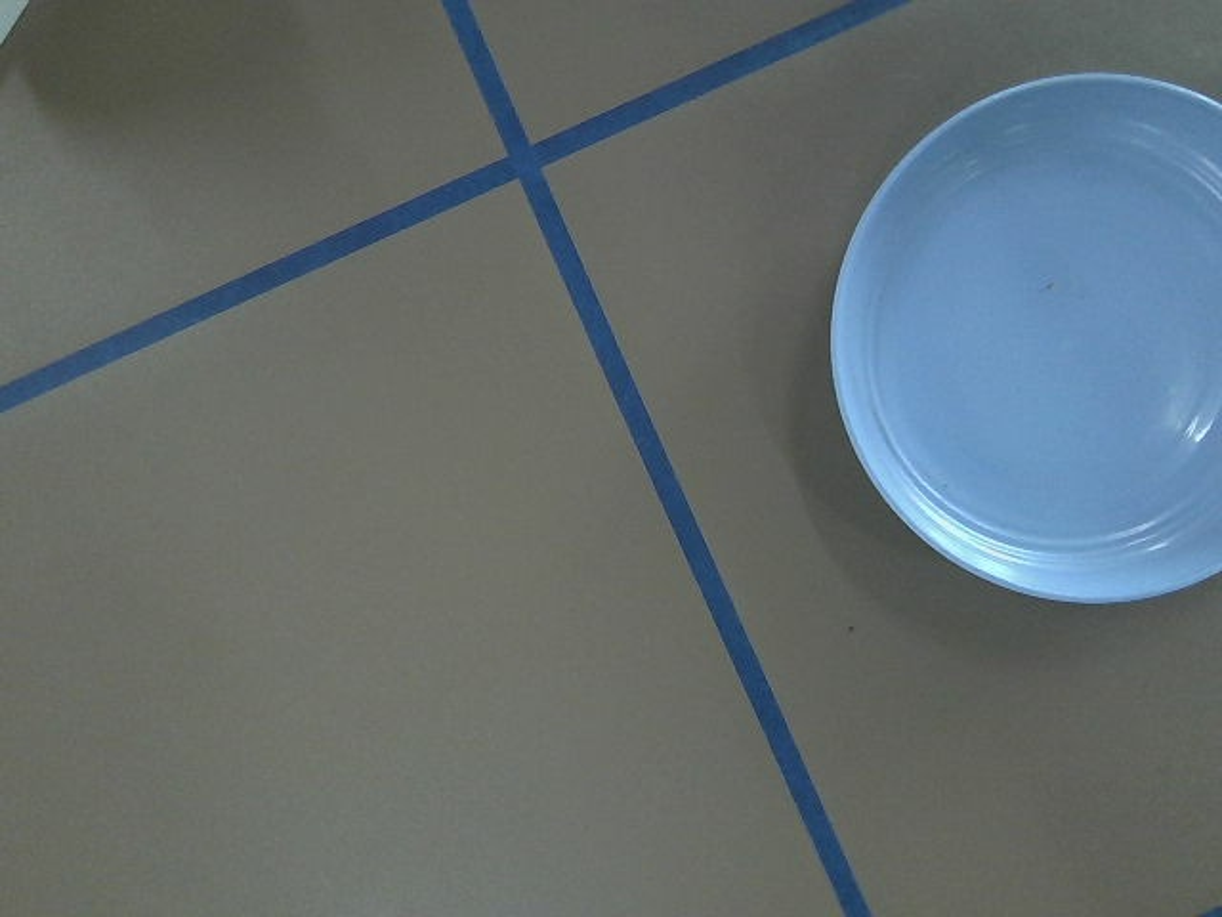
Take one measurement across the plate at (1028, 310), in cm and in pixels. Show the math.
Actual span ≈ 20.0 cm
Edge pixels: (1027, 85), (1027, 593)
Apparent span = 593 - 85 = 508 px
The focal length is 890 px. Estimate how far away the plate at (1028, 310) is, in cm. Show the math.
Depth = focal length * actual span / apparent span = 890 * 20.0 / 508 = 35.0 cm
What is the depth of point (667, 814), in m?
0.37
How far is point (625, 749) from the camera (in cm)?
37.1
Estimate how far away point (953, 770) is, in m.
0.37
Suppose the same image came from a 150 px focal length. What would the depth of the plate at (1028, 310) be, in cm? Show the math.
Depth = focal length * actual span / apparent span = 150 * 20.0 / 508 = 5.9 cm
